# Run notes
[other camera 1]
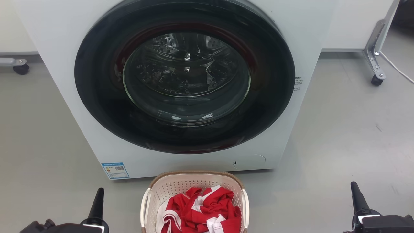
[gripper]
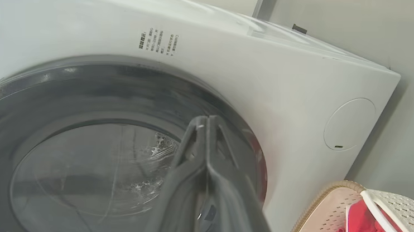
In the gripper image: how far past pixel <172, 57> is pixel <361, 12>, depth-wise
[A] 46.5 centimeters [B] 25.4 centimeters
B
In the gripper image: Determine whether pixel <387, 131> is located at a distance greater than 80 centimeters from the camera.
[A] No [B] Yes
A
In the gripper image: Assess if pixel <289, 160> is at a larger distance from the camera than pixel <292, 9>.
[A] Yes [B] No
B
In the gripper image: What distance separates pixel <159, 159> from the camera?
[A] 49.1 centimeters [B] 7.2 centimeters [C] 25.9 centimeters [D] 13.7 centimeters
A
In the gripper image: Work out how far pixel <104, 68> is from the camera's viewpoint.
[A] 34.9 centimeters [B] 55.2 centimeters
A
